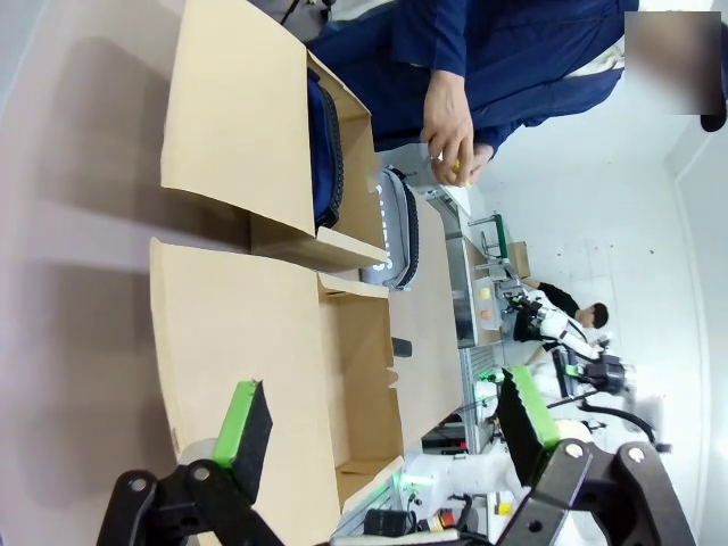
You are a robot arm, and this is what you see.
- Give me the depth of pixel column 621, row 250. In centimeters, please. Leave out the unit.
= 311.0
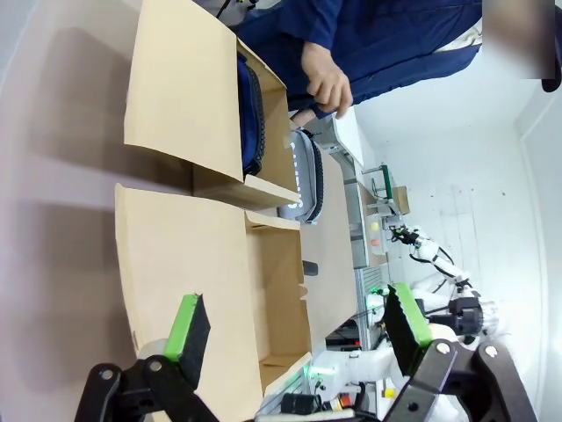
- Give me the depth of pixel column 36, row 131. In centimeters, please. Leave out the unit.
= 22.6
